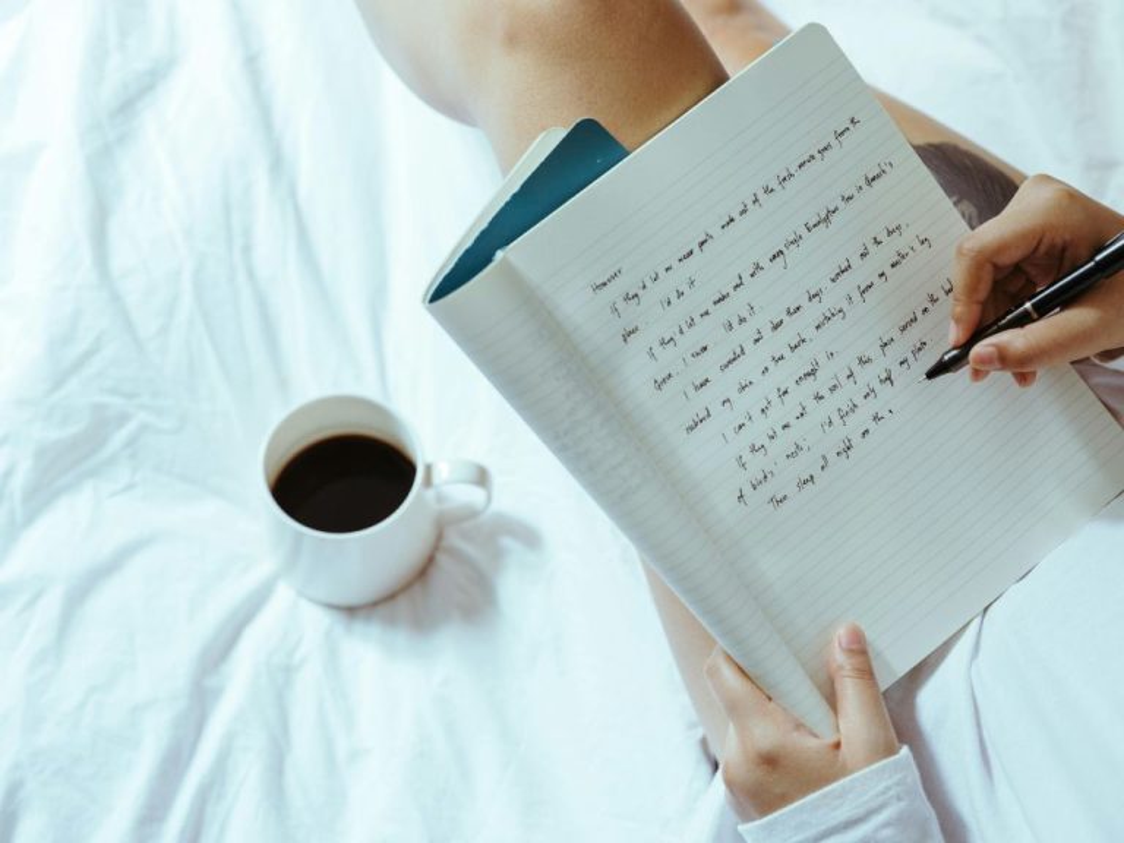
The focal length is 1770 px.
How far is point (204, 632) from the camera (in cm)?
92.0
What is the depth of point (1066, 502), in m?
0.790
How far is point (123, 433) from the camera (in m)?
0.961
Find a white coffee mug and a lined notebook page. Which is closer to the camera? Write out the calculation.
White coffee mug: at (378, 542), depth ≈ 88.6 cm
Lined notebook page: at (615, 467), depth ≈ 70.6 cm
Compare the depths: 70.6 < 88.6
Closer to the camera: lined notebook page
